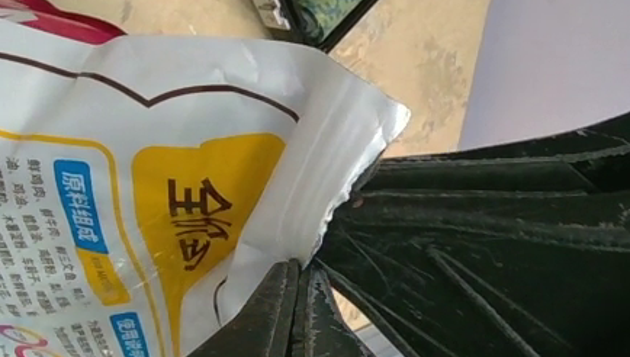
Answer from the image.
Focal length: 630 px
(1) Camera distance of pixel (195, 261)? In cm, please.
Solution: 16.6 cm
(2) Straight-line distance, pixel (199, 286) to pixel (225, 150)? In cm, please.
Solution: 4.1 cm
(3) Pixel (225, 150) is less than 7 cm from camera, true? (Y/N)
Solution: N
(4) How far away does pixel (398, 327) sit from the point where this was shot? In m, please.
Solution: 0.146 m
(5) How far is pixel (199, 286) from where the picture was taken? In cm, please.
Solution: 16.9 cm
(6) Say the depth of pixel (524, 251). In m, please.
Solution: 0.133 m
